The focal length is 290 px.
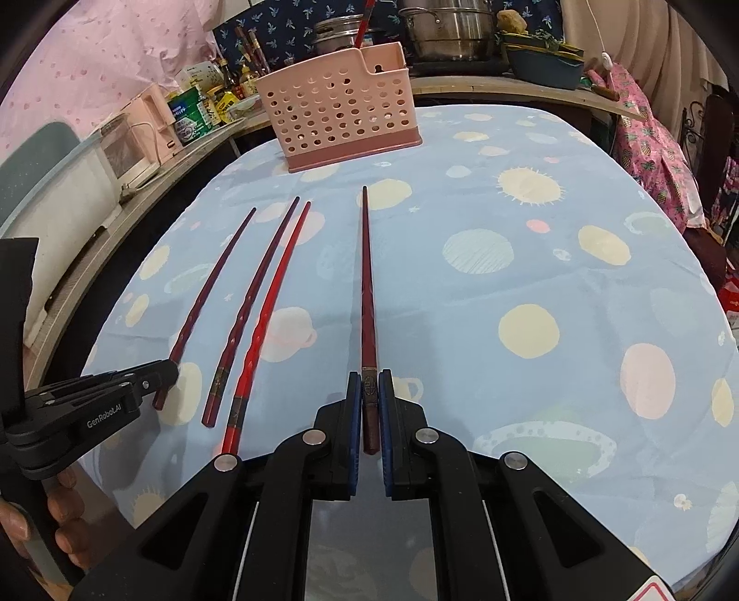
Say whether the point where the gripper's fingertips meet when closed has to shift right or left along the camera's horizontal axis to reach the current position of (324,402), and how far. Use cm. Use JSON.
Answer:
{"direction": "left", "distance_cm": 2.5}

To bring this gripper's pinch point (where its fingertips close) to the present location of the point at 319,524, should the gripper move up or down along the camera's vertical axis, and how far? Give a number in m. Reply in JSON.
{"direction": "down", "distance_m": 0.061}

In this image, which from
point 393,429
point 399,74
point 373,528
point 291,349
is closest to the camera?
point 393,429

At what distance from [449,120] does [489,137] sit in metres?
0.110

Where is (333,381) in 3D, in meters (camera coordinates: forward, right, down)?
(0.149, -0.020, 0.038)

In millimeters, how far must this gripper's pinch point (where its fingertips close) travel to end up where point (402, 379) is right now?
19

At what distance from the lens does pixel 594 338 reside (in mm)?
122

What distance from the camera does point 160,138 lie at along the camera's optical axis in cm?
51.9

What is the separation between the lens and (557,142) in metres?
0.272

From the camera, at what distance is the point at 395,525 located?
0.319 ft

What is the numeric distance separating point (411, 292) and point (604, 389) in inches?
4.98

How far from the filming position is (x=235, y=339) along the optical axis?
18.1 centimetres

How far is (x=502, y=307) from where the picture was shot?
0.151 metres

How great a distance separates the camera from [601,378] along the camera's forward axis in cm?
10.9

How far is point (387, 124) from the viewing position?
301 millimetres

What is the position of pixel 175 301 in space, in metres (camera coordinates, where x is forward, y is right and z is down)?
(0.234, -0.192, -0.009)

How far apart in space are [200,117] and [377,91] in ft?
2.501

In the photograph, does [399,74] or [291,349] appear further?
[399,74]

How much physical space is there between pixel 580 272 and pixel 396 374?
5.37 inches

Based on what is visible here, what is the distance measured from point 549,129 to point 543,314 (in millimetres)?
369

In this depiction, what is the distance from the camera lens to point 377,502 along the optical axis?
0.105 meters

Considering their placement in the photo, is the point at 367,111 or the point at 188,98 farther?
the point at 188,98

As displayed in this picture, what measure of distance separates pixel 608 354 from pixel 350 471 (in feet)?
0.473

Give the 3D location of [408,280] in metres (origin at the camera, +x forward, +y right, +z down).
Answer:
(0.180, 0.024, -0.019)

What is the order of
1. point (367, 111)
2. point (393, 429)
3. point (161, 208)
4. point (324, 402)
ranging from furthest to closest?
point (161, 208), point (367, 111), point (324, 402), point (393, 429)

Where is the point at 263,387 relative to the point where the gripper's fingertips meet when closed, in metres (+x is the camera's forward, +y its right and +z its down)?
(0.026, -0.065, 0.008)
